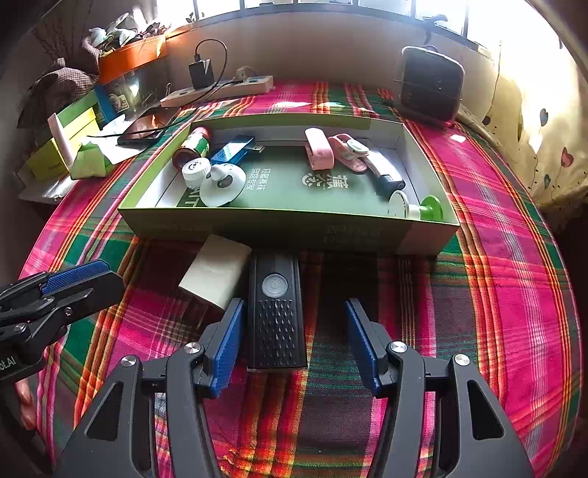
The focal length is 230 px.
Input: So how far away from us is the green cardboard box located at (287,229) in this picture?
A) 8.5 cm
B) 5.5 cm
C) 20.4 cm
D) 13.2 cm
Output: D
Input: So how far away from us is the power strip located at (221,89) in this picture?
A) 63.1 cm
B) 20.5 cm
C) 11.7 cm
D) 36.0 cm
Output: D
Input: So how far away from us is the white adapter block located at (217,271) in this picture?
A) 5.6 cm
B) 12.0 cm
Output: B
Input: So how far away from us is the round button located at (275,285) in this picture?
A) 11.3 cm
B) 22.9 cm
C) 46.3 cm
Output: A
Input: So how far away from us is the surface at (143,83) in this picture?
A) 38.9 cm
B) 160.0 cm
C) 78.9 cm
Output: A
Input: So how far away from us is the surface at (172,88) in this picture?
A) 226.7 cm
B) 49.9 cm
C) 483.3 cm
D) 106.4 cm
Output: B
